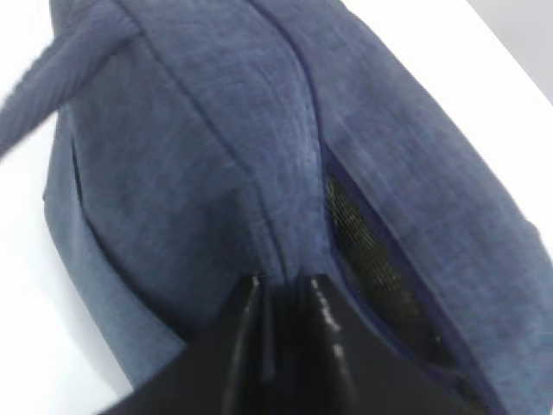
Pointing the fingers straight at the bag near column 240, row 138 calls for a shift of 12mm to the left and 46mm up.
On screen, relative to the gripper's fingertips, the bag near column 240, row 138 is higher.
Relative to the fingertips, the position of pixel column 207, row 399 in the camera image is lower.
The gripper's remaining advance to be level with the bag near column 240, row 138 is 7mm.
